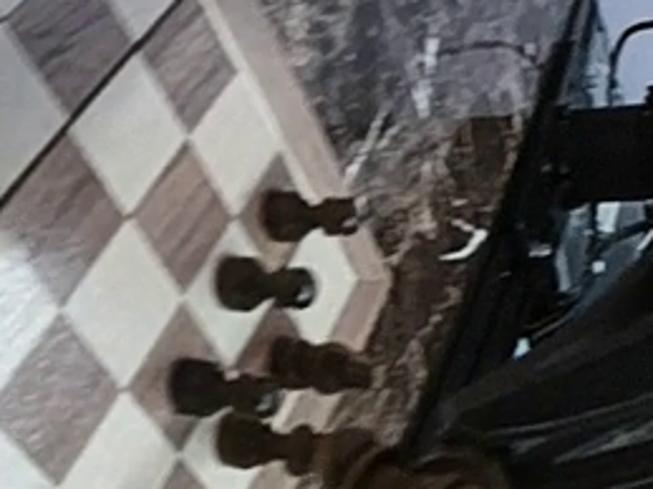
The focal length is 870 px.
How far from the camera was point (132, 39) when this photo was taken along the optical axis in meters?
0.207

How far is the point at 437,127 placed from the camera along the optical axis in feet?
1.371

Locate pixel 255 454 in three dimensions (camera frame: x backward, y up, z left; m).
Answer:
(-0.235, -0.058, 0.018)

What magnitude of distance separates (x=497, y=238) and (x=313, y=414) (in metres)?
0.237

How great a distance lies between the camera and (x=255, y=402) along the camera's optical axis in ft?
0.700

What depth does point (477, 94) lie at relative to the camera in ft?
1.533

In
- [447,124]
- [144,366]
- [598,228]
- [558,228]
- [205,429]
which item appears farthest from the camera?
[598,228]

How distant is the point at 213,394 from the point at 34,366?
0.171ft

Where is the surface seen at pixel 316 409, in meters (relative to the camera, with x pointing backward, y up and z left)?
(-0.282, -0.054, 0.003)

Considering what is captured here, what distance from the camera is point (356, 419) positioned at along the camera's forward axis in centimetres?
35.6

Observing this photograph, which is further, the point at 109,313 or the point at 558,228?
the point at 558,228

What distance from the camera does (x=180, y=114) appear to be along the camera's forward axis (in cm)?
22.3

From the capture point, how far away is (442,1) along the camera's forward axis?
43.0cm

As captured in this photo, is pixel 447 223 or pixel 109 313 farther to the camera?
pixel 447 223

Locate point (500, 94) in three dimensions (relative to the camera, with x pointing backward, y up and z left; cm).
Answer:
(-49.8, 8.6, -10.3)

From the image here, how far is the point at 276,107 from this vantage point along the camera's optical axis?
10.23 inches

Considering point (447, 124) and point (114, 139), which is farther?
point (447, 124)

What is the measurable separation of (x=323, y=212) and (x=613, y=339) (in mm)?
132

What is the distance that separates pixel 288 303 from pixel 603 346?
0.115 meters

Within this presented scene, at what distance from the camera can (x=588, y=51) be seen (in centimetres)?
64.7

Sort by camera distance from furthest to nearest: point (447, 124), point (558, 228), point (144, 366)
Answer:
1. point (558, 228)
2. point (447, 124)
3. point (144, 366)

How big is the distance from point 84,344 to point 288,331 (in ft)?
0.279

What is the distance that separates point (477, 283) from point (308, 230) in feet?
0.742
